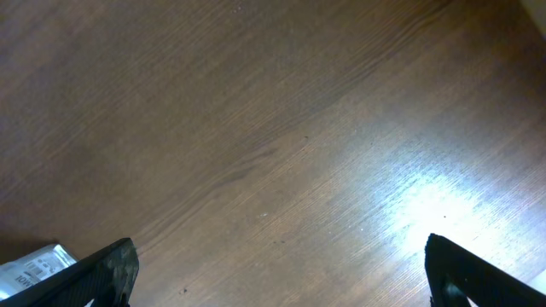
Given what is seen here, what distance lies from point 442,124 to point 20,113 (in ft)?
1.832

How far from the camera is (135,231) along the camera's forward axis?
1.226 feet

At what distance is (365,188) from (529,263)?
26.6 cm

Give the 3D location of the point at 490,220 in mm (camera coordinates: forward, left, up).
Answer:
(387, -311, -96)

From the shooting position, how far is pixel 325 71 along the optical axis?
1.189 feet

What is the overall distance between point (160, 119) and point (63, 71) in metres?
0.139

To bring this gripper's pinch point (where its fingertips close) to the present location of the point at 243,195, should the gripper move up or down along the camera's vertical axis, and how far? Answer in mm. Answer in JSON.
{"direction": "down", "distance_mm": 23}

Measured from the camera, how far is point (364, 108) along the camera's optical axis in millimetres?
368

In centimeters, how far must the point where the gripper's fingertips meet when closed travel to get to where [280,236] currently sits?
29.7

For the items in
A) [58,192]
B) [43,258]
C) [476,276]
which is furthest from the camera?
[58,192]

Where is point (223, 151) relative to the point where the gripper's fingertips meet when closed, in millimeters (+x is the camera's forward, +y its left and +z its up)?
(273, 63, 36)

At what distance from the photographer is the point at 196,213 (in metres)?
0.374

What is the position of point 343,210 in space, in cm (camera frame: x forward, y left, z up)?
(38.0, -10.0, -7.9)

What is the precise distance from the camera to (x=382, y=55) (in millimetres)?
362

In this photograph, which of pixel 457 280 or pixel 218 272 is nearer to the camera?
pixel 457 280

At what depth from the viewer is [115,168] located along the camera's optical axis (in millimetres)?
366

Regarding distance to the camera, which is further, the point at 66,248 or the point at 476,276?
the point at 66,248

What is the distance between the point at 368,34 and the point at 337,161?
0.171 m

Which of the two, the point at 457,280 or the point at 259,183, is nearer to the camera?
the point at 457,280

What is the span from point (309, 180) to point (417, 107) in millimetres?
175

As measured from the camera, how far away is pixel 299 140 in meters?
0.369

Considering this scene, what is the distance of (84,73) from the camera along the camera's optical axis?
35.5 centimetres

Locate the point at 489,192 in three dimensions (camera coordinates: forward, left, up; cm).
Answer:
(38.3, -30.6, -5.6)

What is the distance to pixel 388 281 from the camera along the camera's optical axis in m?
0.391

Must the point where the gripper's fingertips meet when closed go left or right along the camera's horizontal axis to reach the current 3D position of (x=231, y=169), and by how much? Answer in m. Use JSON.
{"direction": "left", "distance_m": 0.052}

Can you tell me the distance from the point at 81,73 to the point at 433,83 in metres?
0.463

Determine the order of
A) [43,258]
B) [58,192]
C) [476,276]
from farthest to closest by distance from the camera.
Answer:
[58,192] > [43,258] > [476,276]
